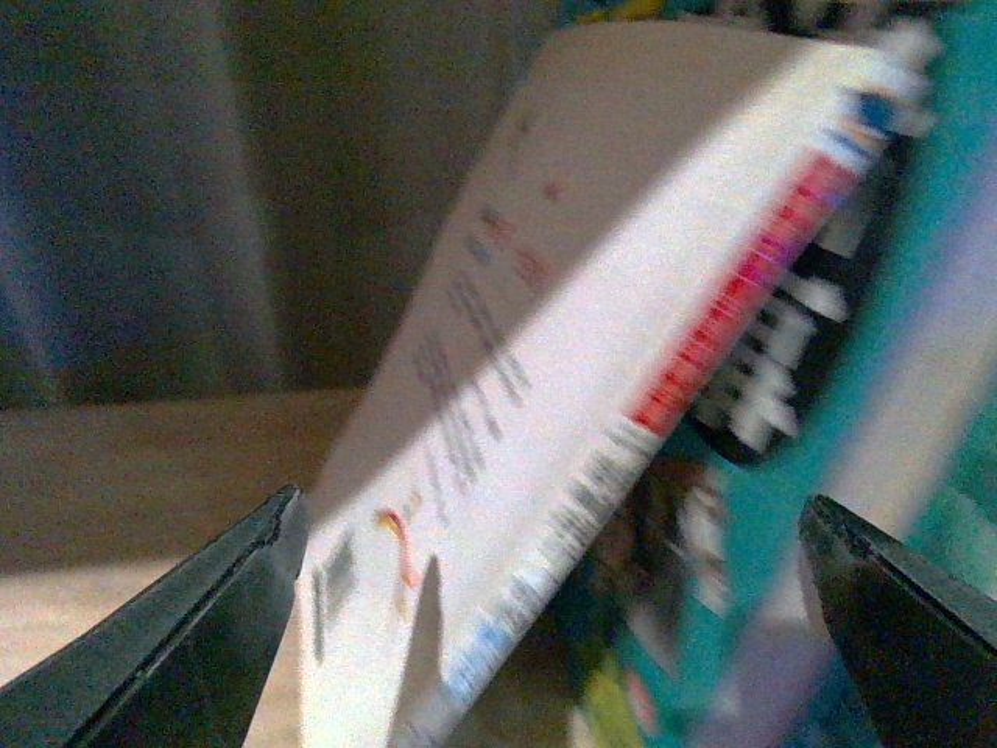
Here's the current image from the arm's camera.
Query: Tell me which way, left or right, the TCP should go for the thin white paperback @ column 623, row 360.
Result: right
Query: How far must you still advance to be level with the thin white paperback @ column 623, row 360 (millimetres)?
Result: 14mm
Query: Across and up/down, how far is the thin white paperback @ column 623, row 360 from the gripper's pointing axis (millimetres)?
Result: right by 12mm, up by 21mm
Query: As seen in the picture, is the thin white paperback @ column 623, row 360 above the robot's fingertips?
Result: yes
